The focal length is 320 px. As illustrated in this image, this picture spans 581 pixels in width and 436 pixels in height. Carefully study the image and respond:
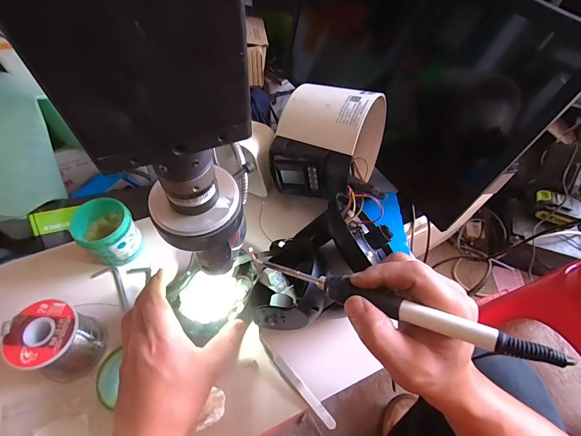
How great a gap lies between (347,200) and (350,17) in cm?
82.1

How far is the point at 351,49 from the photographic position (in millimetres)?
994

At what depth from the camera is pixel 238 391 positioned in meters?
0.33

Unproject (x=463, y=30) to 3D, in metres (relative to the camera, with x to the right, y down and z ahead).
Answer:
(0.681, -0.739, 1.245)

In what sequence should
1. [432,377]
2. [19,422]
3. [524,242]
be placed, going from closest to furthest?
1. [432,377]
2. [19,422]
3. [524,242]

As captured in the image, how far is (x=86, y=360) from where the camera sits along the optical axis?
1.109 ft

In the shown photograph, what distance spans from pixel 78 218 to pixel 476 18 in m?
1.48

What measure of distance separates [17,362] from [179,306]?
0.14 metres

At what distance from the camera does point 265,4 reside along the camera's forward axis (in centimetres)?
86.1

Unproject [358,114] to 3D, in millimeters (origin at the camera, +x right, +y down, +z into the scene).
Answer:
(76, -116, 354)

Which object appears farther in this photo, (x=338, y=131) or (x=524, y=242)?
(x=524, y=242)

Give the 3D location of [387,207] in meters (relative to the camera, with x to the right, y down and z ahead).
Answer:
(0.140, -0.015, 0.457)

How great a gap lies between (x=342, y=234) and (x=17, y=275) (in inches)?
15.66

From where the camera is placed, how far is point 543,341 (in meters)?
0.78

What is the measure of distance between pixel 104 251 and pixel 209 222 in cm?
24.3

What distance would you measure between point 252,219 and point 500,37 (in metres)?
1.26

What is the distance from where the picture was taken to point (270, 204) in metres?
0.46

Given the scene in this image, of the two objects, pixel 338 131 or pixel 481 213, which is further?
pixel 481 213

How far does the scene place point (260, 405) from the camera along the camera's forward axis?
12.99 inches

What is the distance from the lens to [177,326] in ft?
0.93

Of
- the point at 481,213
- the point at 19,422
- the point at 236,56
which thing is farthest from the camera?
the point at 481,213

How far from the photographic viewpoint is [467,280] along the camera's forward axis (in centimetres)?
90.2

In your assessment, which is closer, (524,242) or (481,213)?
(524,242)
